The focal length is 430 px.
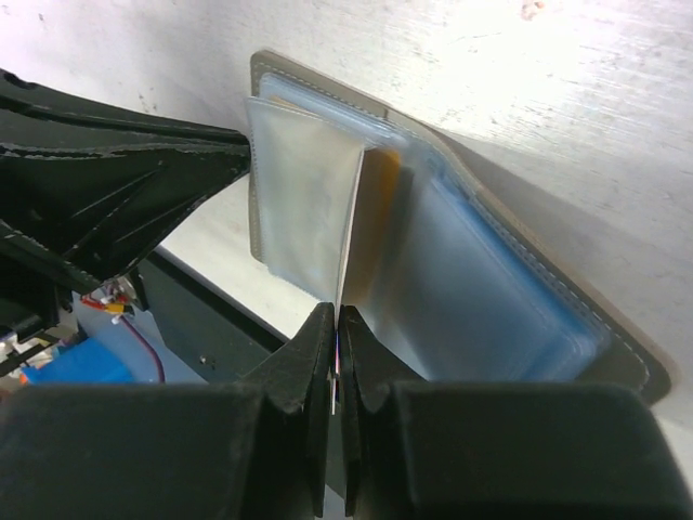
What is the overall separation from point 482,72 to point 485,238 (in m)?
0.05

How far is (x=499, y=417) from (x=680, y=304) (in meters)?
0.10

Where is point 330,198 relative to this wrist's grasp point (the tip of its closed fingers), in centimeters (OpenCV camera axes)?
(-0.2, -4.1, 0.9)

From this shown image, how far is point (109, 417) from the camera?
32mm

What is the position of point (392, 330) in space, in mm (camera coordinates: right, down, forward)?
(20, 30, 175)

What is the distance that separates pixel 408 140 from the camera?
0.13 metres

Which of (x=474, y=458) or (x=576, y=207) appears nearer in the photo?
(x=474, y=458)

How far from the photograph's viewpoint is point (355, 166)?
0.14 meters

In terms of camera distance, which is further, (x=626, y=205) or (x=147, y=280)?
(x=147, y=280)

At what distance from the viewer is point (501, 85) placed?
0.11m

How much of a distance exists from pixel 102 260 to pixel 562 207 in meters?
0.17

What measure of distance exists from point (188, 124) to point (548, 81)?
129 mm

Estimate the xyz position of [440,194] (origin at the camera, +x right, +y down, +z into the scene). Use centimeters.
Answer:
(2.9, -1.9, 13.0)

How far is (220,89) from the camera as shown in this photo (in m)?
0.18

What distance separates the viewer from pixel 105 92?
0.812 feet

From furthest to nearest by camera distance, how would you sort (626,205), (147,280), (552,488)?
1. (147,280)
2. (626,205)
3. (552,488)

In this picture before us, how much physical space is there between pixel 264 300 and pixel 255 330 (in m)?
0.05

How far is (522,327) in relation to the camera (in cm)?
13.0

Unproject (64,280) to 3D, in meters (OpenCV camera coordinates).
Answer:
(-0.105, 0.008, 0.159)

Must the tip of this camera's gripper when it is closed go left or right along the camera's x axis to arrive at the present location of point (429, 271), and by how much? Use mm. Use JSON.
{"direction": "right", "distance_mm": 32}

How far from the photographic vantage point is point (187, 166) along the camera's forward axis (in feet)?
0.54

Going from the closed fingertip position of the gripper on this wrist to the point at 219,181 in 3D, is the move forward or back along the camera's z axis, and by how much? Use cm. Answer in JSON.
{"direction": "forward", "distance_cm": 3.0}

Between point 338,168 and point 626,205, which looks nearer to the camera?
point 626,205

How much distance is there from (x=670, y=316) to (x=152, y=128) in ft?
0.57

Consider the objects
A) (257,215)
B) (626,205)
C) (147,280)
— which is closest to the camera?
(626,205)

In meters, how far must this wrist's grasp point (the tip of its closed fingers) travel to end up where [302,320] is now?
0.09

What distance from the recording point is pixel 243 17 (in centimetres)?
15.0
